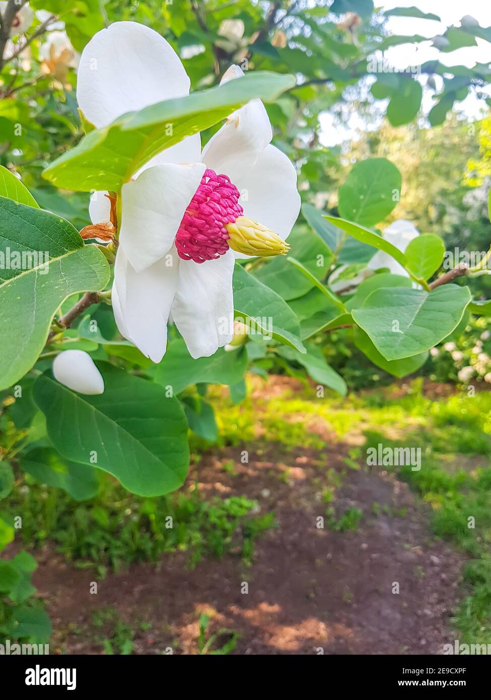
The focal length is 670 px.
The camera is separated from the yellow stigma cone by 19.8 cm.
Seen from the camera, the white petal seen at (269, 192) lies at a depth of 23.6 cm.
The breadth of the yellow stigma cone is about 1.0 cm.
The object referred to as the yellow stigma cone is roughly 2.0 cm long.
